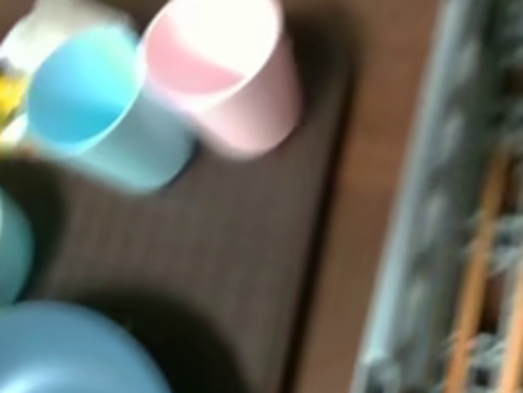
Horizontal centring check: should the light-blue cup at (117,153) move left or right, with the camera held still? right
The pale pink cup at (218,54) is the destination. Which way should the light-blue cup at (117,153) be pushed: left or right? right
Where is the light-blue cup at (117,153) vertically in the frame compared to the pale pink cup at (218,54), up or down? down
